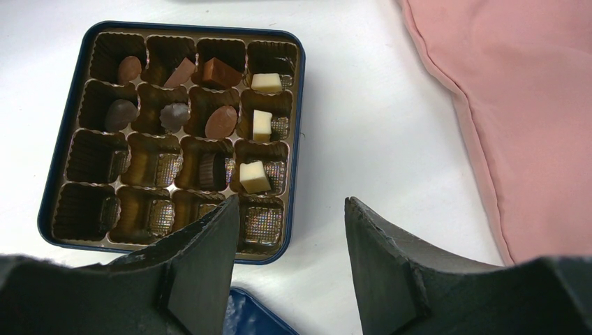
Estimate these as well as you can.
Is the gap between the fingertips and the chocolate at (220,123) smaller than 0.07 metres? (yes/no)
No.
Work out how far the gripper fingertips are from the pink cloth at (504,49).
Close to 0.263 metres.
